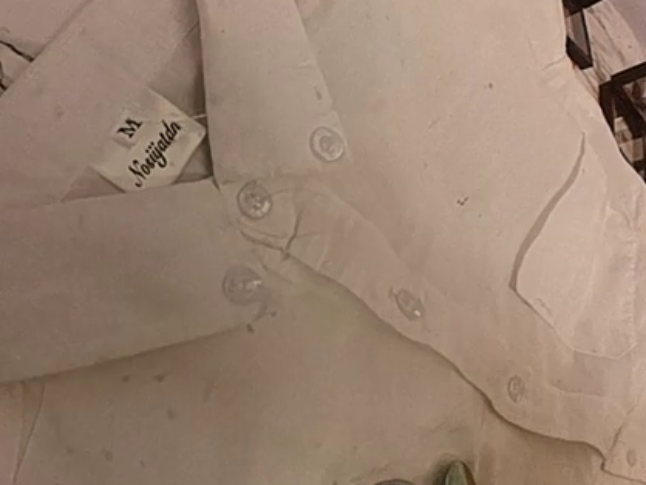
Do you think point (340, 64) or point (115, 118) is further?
point (340, 64)

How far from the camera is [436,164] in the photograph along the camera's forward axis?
212mm

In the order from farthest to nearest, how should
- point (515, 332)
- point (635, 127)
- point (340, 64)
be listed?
1. point (635, 127)
2. point (515, 332)
3. point (340, 64)

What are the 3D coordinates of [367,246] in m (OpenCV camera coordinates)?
(0.016, 0.001, 0.185)

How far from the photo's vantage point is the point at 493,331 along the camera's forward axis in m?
0.219

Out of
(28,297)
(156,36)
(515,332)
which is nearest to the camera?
(28,297)

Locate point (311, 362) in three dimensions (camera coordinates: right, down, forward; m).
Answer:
(-0.004, 0.039, 0.169)

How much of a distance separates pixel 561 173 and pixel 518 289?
3.11 inches

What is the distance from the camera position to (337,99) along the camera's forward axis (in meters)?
0.189

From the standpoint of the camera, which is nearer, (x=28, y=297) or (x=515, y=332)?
(x=28, y=297)

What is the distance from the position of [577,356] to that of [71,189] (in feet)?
0.836

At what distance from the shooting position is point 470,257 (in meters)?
0.216

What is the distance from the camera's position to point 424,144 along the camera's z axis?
20.9 cm

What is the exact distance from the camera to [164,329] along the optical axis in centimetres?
14.2

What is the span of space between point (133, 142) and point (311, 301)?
77mm

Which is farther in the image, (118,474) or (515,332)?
(515,332)

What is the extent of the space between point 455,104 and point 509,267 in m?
0.078

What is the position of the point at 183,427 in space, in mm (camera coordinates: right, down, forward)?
(-41, 54, 143)

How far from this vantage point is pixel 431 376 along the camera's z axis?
7.68 inches

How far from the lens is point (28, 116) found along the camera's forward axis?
0.137 metres

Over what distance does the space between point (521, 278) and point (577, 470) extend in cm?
12.5

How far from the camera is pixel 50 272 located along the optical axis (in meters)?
0.126
